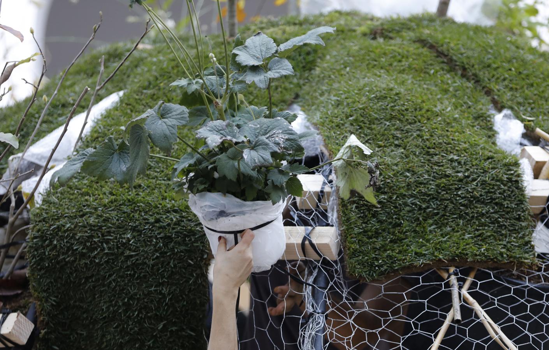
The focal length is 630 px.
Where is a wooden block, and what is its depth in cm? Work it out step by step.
Position in the image: (319, 238)
Edges: (286, 244), (338, 242)
Apparent size = √((338 - 286)² + (244 - 242)²) = 52 px
Actual size ≈ 11.1 cm
Depth = focal length · actual size / apparent size = 630 · 11.1 / 52 = 134.5 cm
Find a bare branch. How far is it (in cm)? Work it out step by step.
Position in the image: (55, 93)
Edges: (0, 265), (101, 14)
Apparent size = √((101 - 0)² + (265 - 14)²) = 271 px
Actual size ≈ 58.2 cm
Depth = focal length · actual size / apparent size = 630 · 58.2 / 271 = 135.3 cm
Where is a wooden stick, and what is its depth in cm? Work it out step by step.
Position in the image: (455, 296)
Edges: (451, 267), (458, 323)
Apparent size = √((458 - 451)² + (323 - 267)²) = 56 px
Actual size ≈ 11.6 cm
Depth = focal length · actual size / apparent size = 630 · 11.6 / 56 = 130.5 cm
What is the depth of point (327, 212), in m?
1.46
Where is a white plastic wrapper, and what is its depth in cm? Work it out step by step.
Position in the image: (242, 220)
Edges: (189, 197), (285, 245)
Apparent size = √((285 - 189)² + (245 - 197)²) = 107 px
Actual size ≈ 19.9 cm
Depth = focal length · actual size / apparent size = 630 · 19.9 / 107 = 117.2 cm
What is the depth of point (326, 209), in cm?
147.3
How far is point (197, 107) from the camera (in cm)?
122.1
